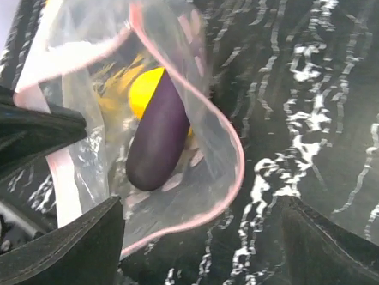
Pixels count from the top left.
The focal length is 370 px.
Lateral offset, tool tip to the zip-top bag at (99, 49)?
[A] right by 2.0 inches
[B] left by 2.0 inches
[B]

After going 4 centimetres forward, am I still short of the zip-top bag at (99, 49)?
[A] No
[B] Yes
[B]

